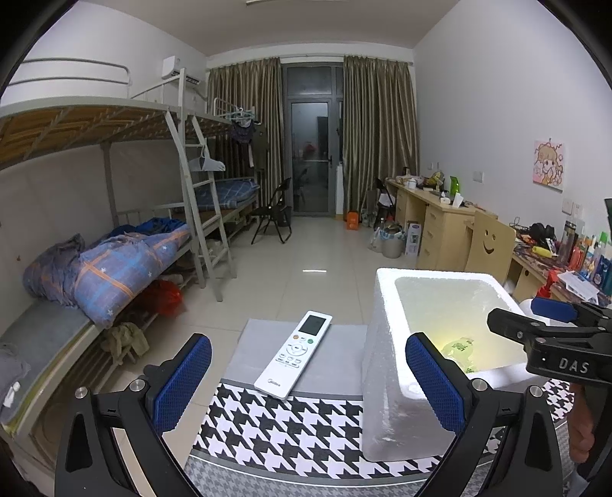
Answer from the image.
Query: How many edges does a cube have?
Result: Twelve edges
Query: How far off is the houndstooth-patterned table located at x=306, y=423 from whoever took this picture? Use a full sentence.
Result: The depth of the houndstooth-patterned table located at x=306, y=423 is 24.9 centimetres.
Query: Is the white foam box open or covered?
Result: The white foam box is open at the top.
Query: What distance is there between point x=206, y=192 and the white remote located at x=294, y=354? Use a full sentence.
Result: The distance from point x=206, y=192 to the white remote located at x=294, y=354 is 302.7 centimetres.
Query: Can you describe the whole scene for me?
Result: This is a dorm-style room with metal bunk beds along the left wall and cluttered desks along the right. Curtains hang on either side of a glass door at the far end. In the foreground, a remote control and a white foam box sit on a patterned surface near the black gripper.
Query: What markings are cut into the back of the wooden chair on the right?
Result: A simple smiley face
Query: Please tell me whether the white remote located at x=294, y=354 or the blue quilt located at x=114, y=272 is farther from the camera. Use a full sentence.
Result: Of the white remote located at x=294, y=354 and the blue quilt located at x=114, y=272, the more distant from the viewpoint is the blue quilt.
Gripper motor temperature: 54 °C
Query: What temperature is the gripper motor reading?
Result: The gripper motor is reading 54 °C.
